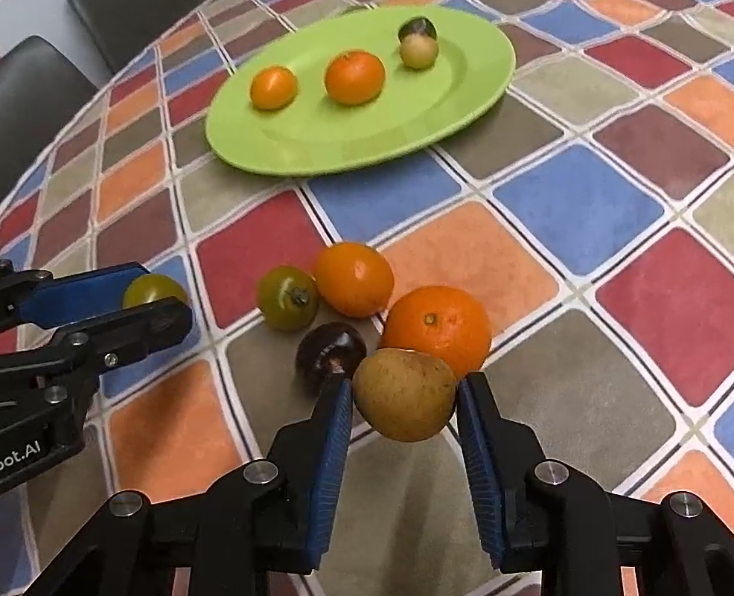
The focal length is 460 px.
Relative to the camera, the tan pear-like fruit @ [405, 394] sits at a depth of eleven centimetres.
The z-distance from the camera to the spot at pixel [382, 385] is eleven centimetres.
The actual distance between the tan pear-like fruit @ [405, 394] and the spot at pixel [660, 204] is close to seventeen centimetres.
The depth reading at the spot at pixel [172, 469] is eighteen centimetres.
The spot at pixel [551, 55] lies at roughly twenty-eight centimetres from the camera.
